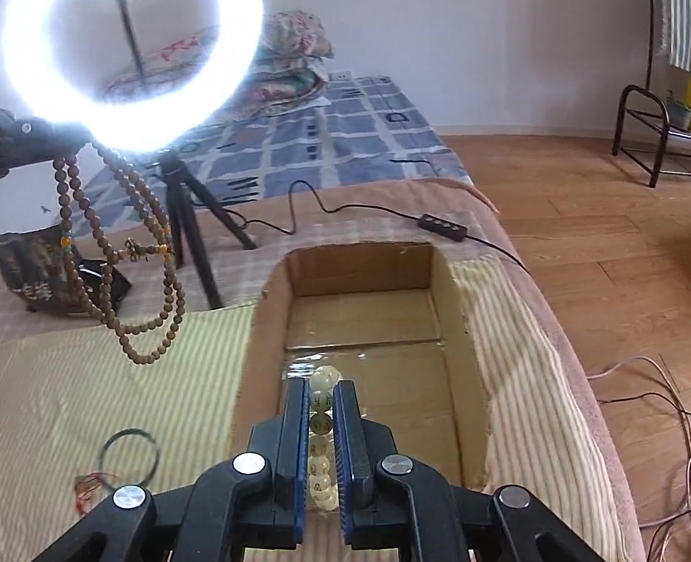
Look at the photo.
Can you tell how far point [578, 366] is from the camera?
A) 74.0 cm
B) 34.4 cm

B)

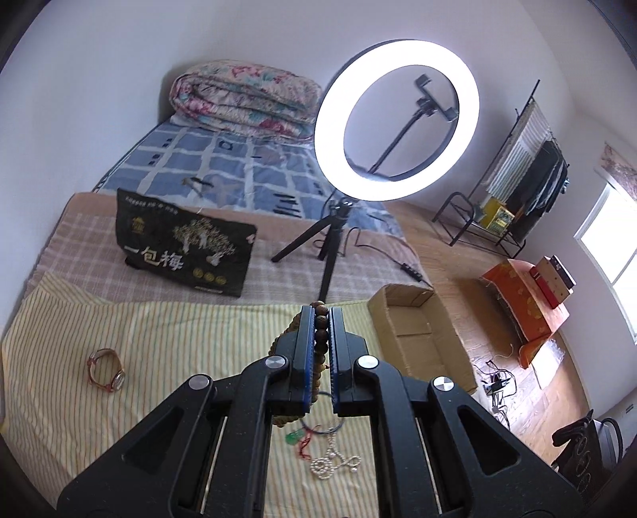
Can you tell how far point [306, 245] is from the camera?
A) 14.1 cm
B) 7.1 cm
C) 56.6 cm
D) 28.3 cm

C)

